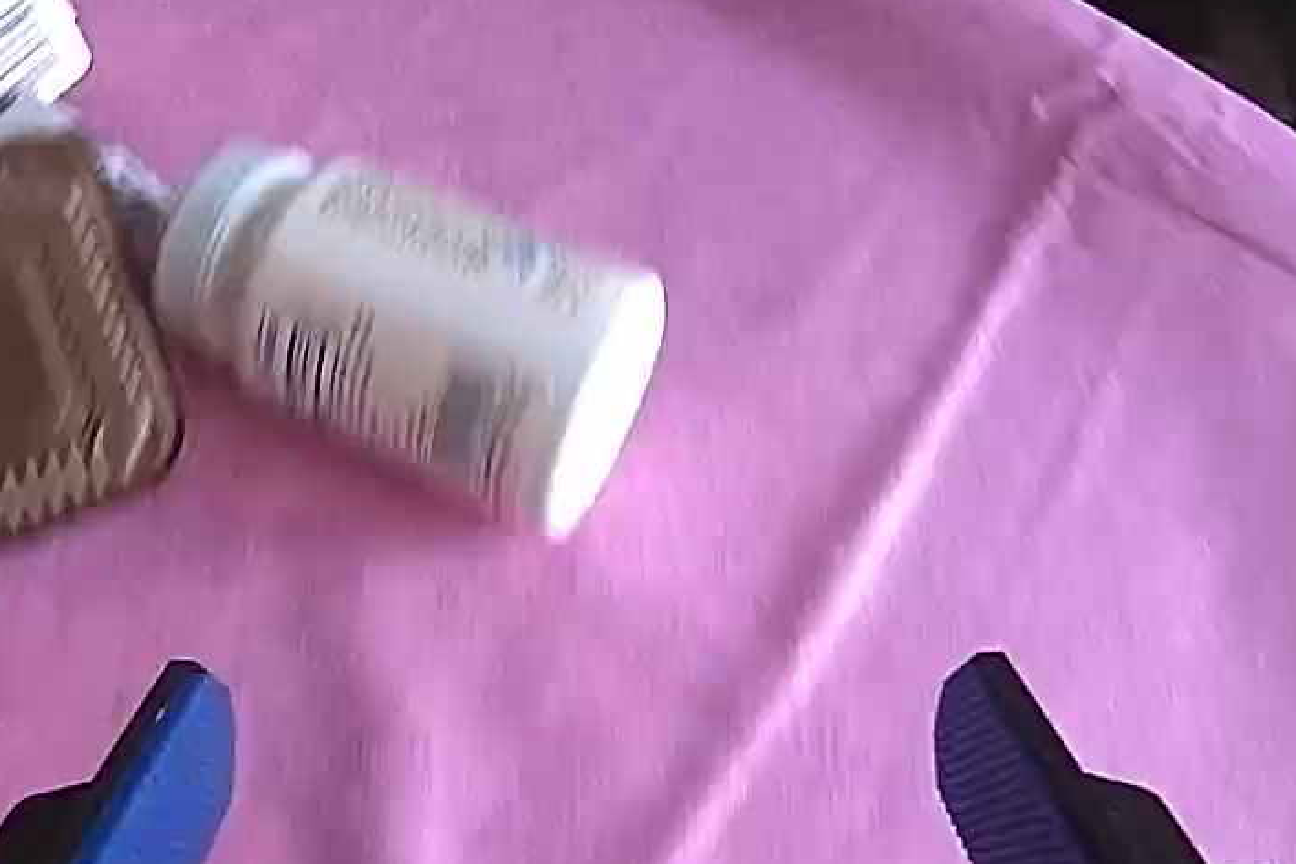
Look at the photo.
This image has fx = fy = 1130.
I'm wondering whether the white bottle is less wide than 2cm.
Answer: No.
